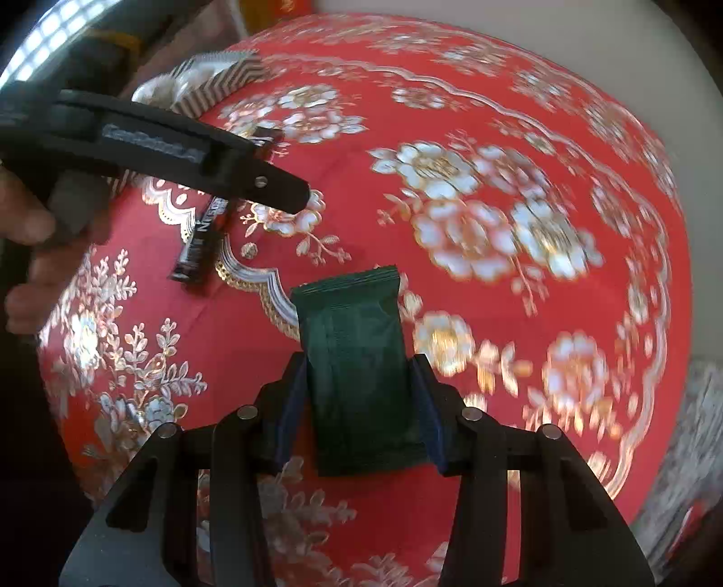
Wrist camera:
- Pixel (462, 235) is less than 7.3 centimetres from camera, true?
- no
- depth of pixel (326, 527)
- approx. 11.1 centimetres
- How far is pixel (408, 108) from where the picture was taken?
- approx. 21.0 centimetres
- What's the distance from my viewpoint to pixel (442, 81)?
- approx. 23.2 centimetres
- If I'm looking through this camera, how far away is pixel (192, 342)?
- approx. 14.9 centimetres
